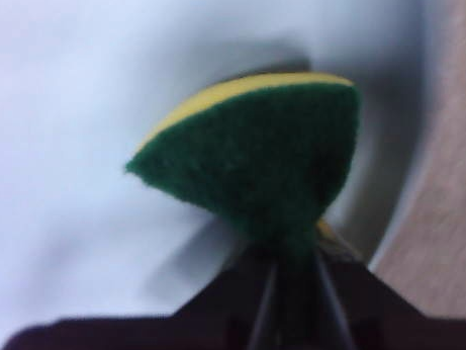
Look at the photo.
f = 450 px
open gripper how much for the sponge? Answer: 6.2 centimeters.
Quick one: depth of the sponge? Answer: 13.4 centimeters.
